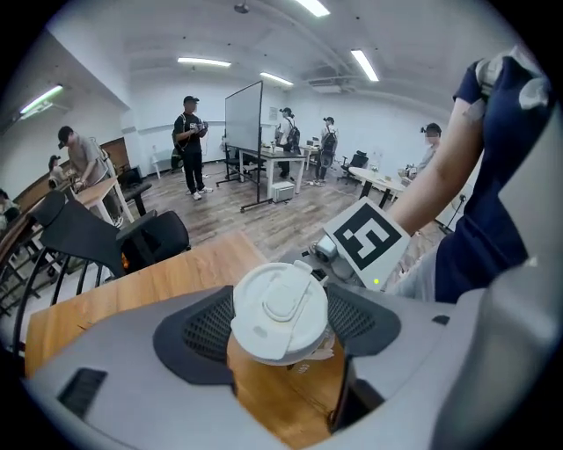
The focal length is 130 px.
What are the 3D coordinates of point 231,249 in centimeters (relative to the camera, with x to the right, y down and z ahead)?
(-14.4, 8.0, 37.5)

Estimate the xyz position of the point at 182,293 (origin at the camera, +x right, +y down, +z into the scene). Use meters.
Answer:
(-0.228, 0.167, 0.245)

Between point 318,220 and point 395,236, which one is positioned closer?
point 395,236

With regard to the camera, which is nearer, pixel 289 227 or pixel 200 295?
pixel 200 295

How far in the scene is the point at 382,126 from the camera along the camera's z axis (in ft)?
8.93

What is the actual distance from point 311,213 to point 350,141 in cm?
335.3

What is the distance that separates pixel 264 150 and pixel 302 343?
241.1cm

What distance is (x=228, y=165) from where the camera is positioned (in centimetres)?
258.0

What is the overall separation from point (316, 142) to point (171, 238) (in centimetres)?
475.0

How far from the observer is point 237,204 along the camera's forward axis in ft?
6.68

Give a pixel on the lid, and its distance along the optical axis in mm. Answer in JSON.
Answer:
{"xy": [281, 311], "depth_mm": 81}

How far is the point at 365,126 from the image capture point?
3.06m

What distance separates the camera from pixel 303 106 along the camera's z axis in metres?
4.09

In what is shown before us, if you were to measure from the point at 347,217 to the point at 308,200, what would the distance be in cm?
232.0

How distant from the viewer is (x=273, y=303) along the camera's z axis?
8.8cm

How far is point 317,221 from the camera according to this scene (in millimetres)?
1874

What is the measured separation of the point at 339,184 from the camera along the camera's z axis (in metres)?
3.42

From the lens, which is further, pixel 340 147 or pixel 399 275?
pixel 340 147
